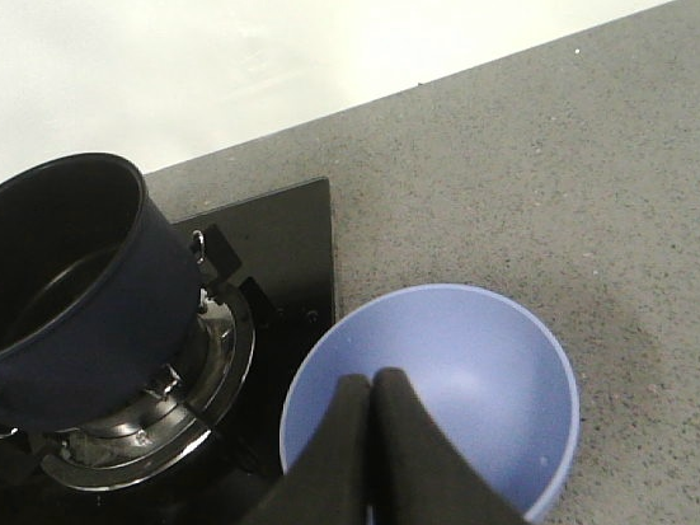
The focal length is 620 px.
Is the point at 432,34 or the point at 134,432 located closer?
the point at 134,432

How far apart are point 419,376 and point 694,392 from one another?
0.502 feet

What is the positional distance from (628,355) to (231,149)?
0.443 metres

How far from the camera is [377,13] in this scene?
569mm

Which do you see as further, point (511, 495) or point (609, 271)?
point (609, 271)

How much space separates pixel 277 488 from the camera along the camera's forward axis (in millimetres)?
78

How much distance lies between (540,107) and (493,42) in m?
0.112

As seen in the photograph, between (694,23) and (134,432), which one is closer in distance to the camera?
(134,432)

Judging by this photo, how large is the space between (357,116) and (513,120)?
6.23 inches

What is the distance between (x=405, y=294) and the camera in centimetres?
35.9

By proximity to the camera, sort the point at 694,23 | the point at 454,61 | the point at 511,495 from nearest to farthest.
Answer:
the point at 511,495 → the point at 694,23 → the point at 454,61

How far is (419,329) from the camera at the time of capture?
37.2 centimetres

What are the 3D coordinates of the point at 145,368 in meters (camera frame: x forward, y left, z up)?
(0.380, 0.122, -0.063)

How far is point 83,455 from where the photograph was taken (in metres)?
0.439

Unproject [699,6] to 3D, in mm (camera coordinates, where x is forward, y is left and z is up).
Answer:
(544, -312, 228)

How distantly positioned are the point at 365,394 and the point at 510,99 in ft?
1.638

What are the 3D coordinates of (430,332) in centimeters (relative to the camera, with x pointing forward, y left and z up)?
(37.3, -4.8, -4.2)

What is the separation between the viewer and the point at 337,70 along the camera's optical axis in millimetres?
606

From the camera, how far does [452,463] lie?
81 mm

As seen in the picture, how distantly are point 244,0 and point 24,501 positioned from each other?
42.7 centimetres

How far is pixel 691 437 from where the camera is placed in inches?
12.73

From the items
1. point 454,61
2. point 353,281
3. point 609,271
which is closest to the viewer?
point 609,271

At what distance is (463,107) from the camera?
56.7 cm
